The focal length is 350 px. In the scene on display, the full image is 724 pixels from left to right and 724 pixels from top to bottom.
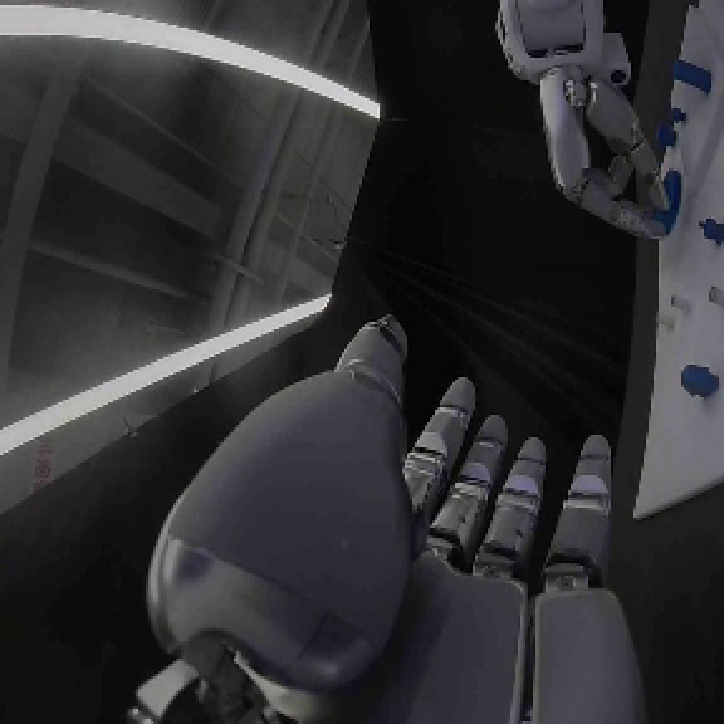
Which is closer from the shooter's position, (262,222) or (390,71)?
(390,71)

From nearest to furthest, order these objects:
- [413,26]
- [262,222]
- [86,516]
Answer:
[86,516] → [413,26] → [262,222]

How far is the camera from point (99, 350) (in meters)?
1.857

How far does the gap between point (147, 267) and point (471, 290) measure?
6.615 ft

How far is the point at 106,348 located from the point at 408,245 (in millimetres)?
1997

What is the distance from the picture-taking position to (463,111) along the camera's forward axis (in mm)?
1366

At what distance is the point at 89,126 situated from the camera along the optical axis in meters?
1.378

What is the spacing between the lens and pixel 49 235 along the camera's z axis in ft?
4.539

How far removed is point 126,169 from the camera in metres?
1.657

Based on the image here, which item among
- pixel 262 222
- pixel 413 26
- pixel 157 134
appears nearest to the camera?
pixel 413 26

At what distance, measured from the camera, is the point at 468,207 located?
1395mm

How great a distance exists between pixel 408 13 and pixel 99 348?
2.375 metres

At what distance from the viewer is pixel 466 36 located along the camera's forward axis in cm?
110.5

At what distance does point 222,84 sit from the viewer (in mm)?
1974

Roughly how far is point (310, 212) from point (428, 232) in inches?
68.80

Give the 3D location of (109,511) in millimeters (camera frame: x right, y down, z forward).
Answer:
(-607, 298, 657)

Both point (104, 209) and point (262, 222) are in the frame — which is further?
point (262, 222)

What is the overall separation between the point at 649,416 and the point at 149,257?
2.488 meters

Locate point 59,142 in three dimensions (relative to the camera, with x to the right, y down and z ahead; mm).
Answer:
(-1674, -965, 1263)

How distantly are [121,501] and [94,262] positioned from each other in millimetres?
1625

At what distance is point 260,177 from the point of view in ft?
7.591

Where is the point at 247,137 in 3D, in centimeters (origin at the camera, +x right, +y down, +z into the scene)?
(-86.3, -137.1, 227.3)
